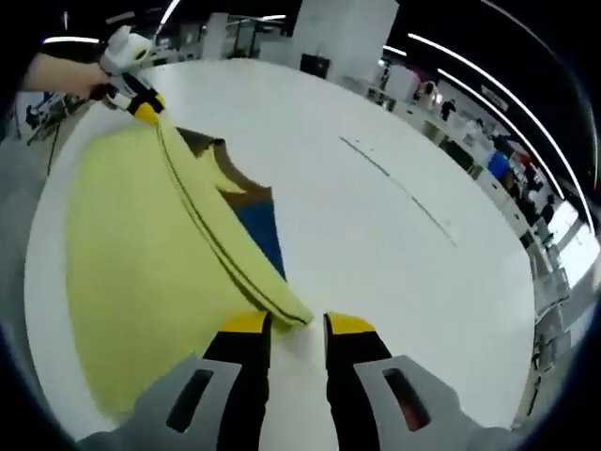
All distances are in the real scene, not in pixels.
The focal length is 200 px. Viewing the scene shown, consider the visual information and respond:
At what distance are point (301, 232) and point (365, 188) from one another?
131 mm

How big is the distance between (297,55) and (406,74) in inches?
65.71

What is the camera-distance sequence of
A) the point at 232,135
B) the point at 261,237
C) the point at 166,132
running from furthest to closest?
1. the point at 232,135
2. the point at 166,132
3. the point at 261,237

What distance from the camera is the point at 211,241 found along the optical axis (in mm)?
148

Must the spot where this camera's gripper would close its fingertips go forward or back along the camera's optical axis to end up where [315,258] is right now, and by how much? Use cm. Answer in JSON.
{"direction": "forward", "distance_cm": 4.4}

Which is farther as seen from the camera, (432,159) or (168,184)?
(432,159)

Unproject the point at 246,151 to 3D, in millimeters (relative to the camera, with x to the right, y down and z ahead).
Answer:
(-69, -101, 252)

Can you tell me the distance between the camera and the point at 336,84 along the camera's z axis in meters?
2.23

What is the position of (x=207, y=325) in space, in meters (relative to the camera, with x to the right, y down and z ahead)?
(-0.059, 0.066, 0.110)

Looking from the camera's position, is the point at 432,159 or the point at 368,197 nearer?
the point at 368,197

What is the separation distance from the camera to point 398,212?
24.7 centimetres

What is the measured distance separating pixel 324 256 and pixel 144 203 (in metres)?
0.19

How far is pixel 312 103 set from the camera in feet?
1.59

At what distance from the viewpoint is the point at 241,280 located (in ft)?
0.43

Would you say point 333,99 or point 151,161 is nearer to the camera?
point 151,161

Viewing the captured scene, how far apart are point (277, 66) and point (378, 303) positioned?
60.57 inches

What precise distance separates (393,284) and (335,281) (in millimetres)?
63

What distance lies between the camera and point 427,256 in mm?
209

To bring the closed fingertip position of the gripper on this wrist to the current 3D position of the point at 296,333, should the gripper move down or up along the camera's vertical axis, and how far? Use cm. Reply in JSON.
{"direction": "down", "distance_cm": 2.0}

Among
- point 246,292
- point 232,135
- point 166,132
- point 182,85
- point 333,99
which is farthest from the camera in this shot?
point 333,99

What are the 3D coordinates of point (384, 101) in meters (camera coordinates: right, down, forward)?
(1.257, -1.800, 2.254)

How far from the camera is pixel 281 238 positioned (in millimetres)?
176

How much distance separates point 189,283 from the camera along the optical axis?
0.408 ft

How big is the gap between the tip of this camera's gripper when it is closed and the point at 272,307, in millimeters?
28

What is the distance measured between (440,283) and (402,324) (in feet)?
0.29

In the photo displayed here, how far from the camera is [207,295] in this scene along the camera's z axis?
0.12m

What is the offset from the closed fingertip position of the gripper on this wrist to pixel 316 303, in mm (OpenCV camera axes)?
(4, 5, 17)
